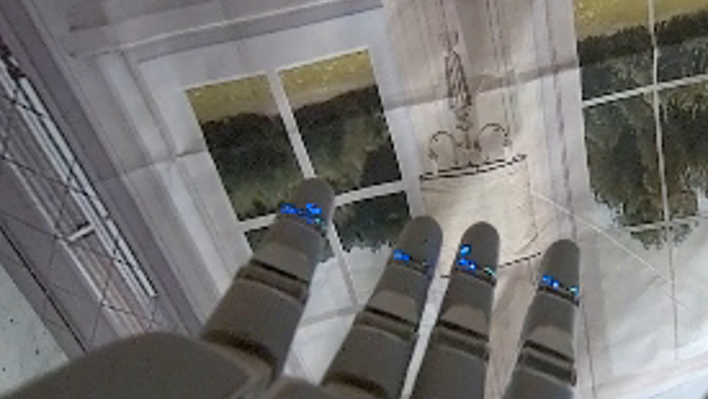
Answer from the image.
The camera depth at the surface at column 547, row 217 is 23 in.
Looking at the surface at column 549, row 117 and the surface at column 1, row 387, what sits nearer the lens is the surface at column 549, row 117.
Measured from the camera, the surface at column 258, row 132 is 23 in away.
The distance of the surface at column 1, row 387 from the surface at column 124, row 166 is about 12 in.
From the lens, the surface at column 124, row 166 is about 24 in away.
In camera coordinates, the surface at column 480, row 158 has a depth of 22 in.
